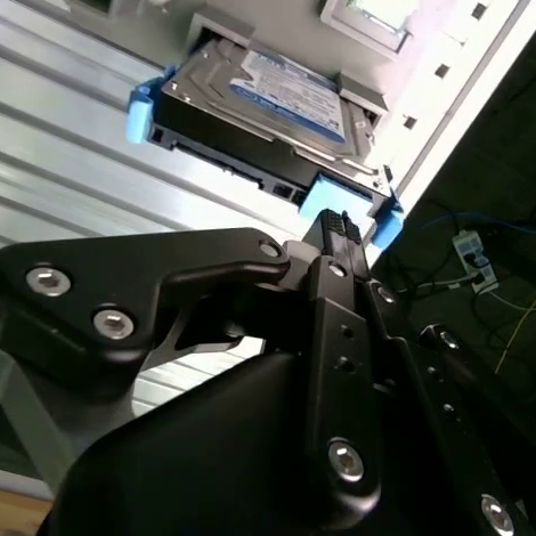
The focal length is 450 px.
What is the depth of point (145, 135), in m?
0.170
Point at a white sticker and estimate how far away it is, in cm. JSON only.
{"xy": [281, 86], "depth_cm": 23.3}
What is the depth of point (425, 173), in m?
0.349
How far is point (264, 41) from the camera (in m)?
0.289
